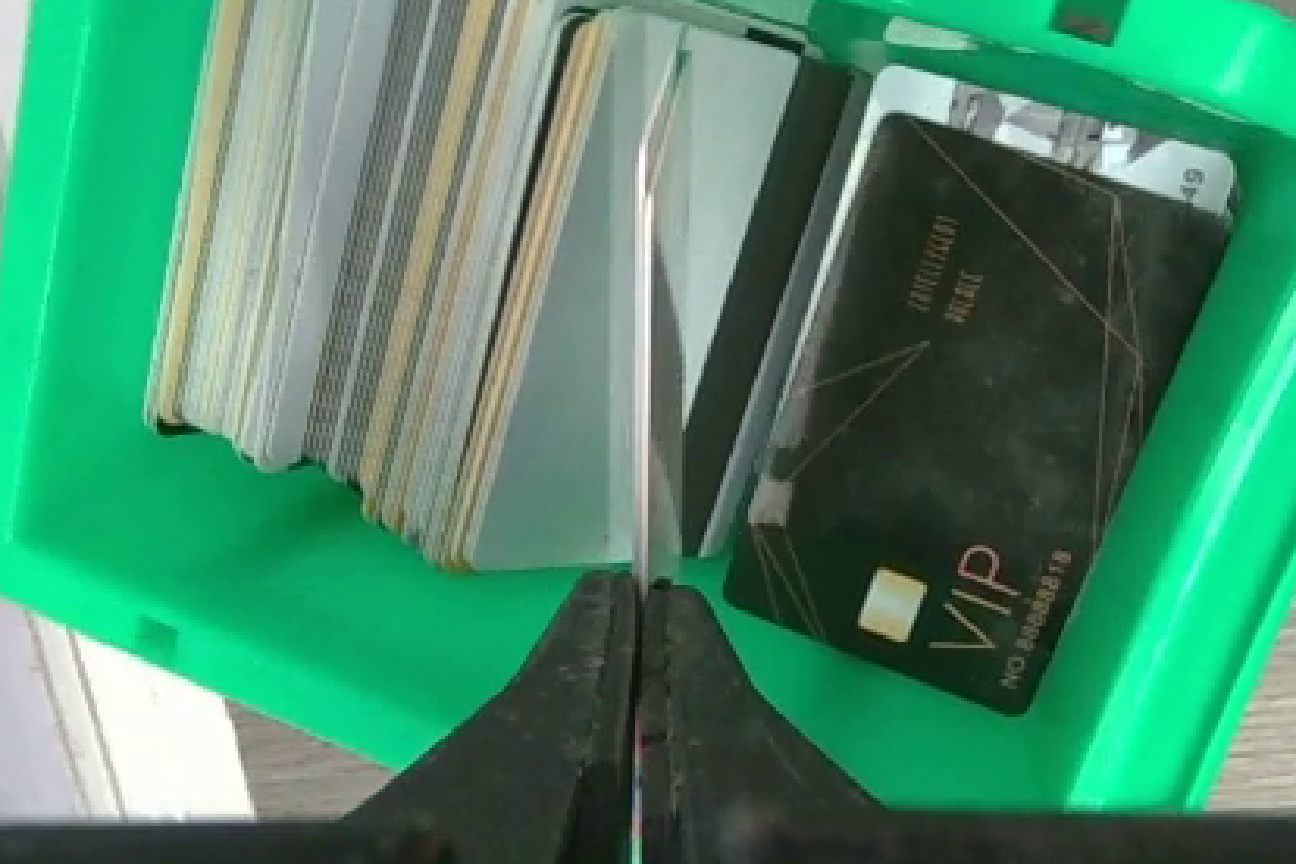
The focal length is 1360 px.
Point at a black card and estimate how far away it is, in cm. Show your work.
Position in the image: (972, 421)
Edge pixels: (889, 663), (1056, 168)
Size in the image = √((1056 - 889)² + (663 - 168)²) = 522 px
Real size ≈ 8.3 cm
Distance = focal length × real size / size in the image = 1360 × 8.3 / 522 = 21.6 cm
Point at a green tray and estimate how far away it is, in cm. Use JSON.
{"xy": [1269, 468], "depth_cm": 17.3}
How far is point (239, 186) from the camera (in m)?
0.195
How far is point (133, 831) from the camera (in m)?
0.034
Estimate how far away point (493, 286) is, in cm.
19.2
